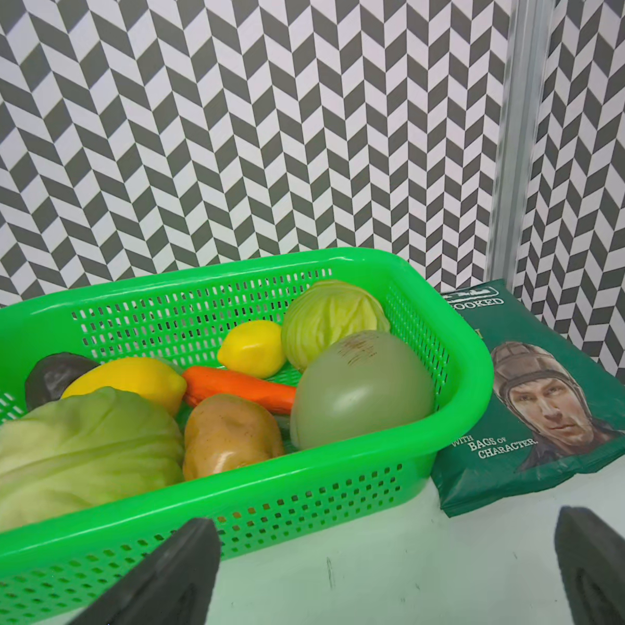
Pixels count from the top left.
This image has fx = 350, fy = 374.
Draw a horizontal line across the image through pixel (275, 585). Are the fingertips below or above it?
Above

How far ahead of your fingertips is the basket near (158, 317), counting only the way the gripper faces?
9.2 inches

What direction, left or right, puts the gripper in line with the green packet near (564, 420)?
Right

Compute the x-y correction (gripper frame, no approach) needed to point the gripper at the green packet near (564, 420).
Right 5.9 inches, down 3.4 inches

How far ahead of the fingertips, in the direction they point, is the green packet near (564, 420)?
5.6 inches

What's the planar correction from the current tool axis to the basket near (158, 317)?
Left 7.6 inches, down 2.1 inches

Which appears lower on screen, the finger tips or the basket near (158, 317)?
The finger tips

